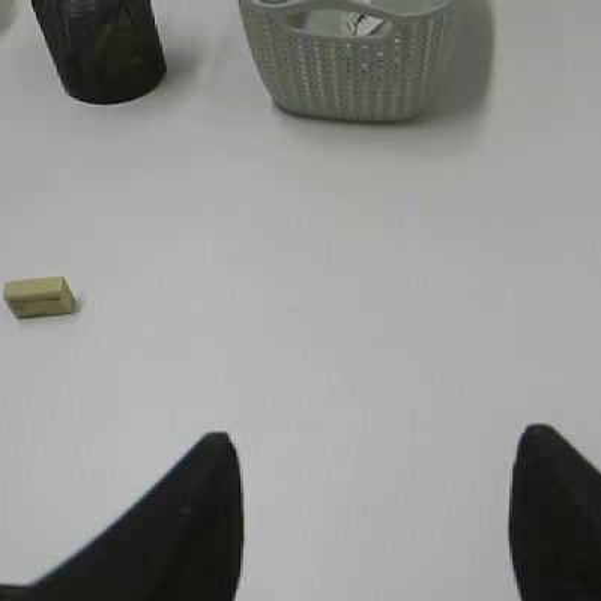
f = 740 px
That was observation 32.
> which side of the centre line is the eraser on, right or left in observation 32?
left
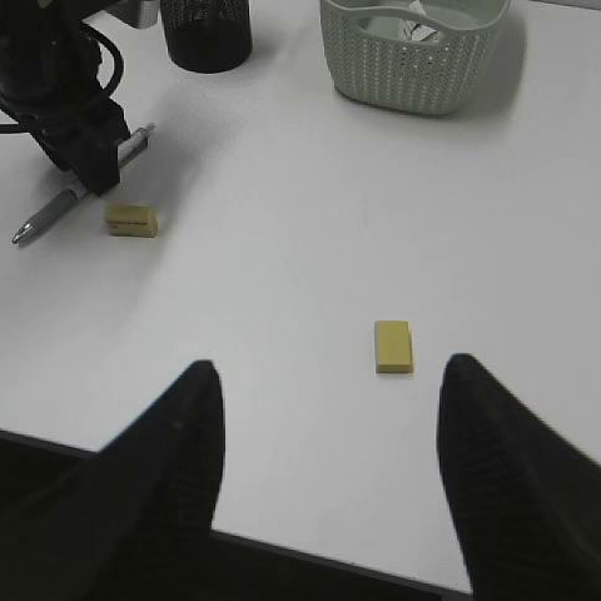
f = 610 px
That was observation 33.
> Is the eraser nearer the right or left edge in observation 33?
right
